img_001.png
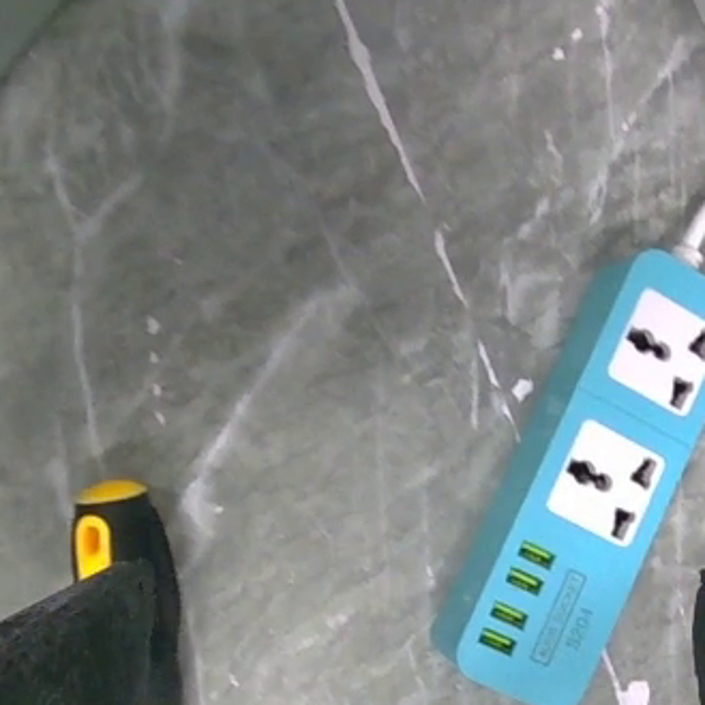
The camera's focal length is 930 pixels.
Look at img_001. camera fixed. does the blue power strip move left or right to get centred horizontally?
Left
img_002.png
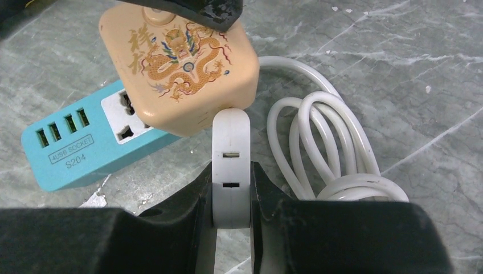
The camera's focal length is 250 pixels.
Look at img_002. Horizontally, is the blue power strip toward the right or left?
Left
